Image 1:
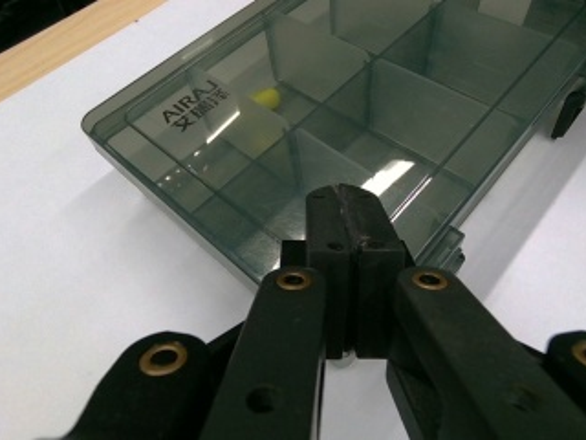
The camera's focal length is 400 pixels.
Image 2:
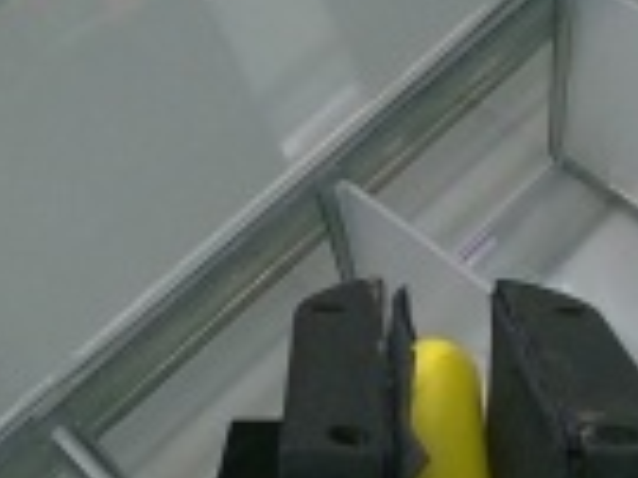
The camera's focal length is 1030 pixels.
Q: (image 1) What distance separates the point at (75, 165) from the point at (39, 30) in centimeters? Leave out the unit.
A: 171.1
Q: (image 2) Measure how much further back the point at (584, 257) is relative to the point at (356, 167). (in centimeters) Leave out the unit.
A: 3.0
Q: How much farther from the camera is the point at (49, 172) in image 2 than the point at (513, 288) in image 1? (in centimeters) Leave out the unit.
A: 6.1
